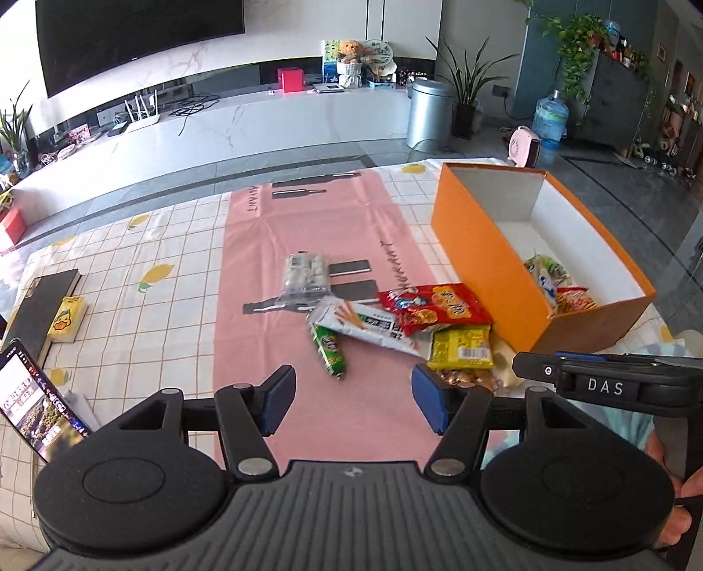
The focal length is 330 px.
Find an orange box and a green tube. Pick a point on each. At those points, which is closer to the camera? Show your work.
Orange box: at (478, 245), depth ≈ 37.7 cm
Green tube: at (330, 348), depth ≈ 33.7 cm
Depths: 33.7 < 37.7
Closer to the camera: green tube
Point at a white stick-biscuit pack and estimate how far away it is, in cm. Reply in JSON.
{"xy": [364, 325], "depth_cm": 35.8}
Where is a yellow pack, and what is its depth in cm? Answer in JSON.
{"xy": [462, 348], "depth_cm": 32.4}
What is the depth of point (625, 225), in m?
1.365
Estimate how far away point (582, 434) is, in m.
0.061
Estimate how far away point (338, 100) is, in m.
1.524
